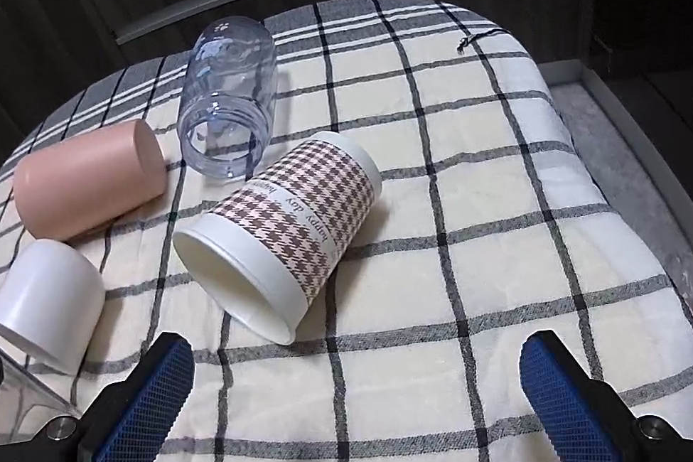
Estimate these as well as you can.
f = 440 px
How broad is the houndstooth paper cup seen at (x=279, y=226)?
Maybe 58 mm.
Nearer to camera: the houndstooth paper cup seen at (x=279, y=226), or the pink cup seen at (x=91, y=183)?
The houndstooth paper cup, it seems.
If you stretched a string from the checked cloth seen at (x=421, y=439) straight to the white cup seen at (x=45, y=297), how long would it be?
Close to 204 mm.
